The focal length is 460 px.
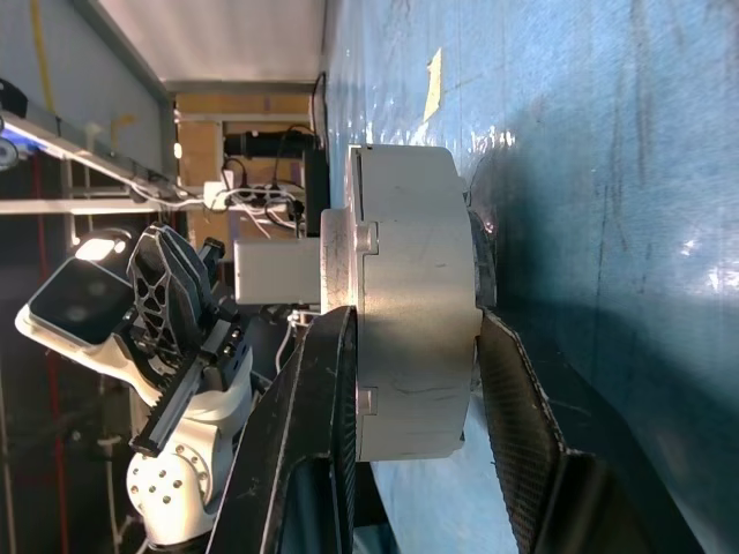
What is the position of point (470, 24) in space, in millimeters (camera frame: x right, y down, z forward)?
(36, -85, 152)

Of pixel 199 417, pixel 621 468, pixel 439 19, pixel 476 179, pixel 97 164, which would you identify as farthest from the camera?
pixel 97 164

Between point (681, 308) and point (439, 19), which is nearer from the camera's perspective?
point (681, 308)

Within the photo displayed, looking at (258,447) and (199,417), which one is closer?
(258,447)

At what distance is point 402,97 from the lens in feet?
0.829

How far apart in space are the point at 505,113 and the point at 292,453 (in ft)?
0.359

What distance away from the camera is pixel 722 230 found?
2.49 inches

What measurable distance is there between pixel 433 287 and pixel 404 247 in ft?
0.033

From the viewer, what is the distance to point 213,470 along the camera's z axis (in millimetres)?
288

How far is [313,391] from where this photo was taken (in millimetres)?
69

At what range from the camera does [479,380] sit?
102 mm

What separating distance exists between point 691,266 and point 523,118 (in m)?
0.064

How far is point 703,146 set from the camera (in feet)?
0.216

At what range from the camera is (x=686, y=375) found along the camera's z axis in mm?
70

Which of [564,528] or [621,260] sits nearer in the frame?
[564,528]

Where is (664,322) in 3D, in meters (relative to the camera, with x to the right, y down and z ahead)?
(0.049, 0.007, 0.074)

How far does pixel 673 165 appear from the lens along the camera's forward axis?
0.071 metres

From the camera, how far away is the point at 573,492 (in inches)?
2.38

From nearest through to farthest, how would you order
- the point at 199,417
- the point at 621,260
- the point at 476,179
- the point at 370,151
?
the point at 621,260 < the point at 370,151 < the point at 476,179 < the point at 199,417

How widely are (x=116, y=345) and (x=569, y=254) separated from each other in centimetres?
21.4

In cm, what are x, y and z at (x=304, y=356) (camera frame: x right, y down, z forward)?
(-1.0, 1.3, 7.7)

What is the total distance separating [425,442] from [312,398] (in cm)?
5.0

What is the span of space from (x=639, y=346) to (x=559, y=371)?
0.021 m
